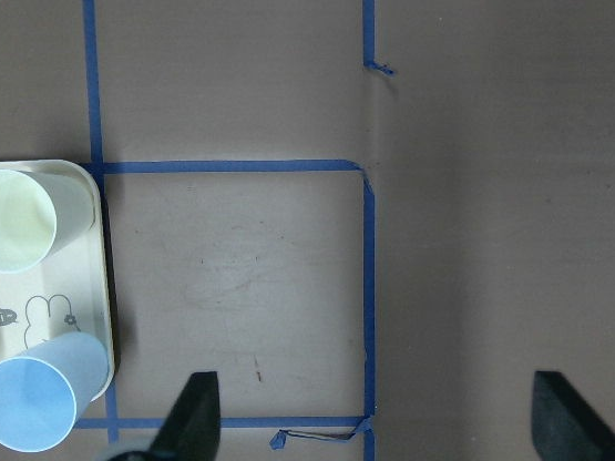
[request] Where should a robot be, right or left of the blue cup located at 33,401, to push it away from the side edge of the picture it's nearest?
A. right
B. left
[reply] B
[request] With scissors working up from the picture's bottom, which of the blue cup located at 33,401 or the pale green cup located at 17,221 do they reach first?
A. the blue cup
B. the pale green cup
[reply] A
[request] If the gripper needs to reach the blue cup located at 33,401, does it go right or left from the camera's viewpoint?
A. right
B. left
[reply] B
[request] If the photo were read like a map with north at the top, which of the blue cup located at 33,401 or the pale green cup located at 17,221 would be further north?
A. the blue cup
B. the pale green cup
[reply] B
